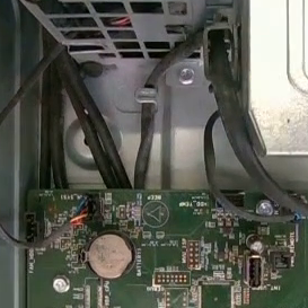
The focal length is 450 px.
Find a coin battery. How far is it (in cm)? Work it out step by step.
Pixel: (108, 252)
Opposite edges: (93, 271), (127, 237)
Size in pixels = √((127 − 93)² + (271 − 237)²) = 48 px
Real size ≈ 2.2 cm
Distance = focal length × real size ÷ size in pixels = 450 × 2.2 ÷ 48 = 20.6 cm
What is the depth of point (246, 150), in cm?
14.1
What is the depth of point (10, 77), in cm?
19.6
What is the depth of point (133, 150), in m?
0.225
